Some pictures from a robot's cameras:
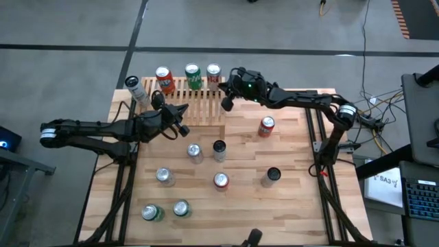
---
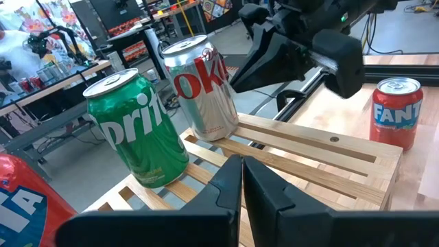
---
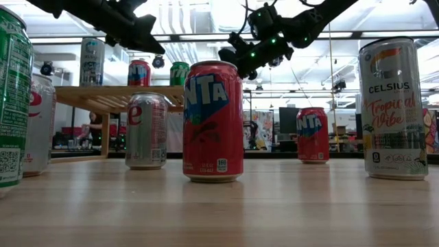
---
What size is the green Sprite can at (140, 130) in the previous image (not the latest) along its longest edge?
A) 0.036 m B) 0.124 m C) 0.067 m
B
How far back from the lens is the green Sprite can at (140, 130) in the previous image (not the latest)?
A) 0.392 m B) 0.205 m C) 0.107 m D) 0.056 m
B
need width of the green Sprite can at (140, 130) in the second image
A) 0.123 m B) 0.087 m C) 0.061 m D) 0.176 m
C
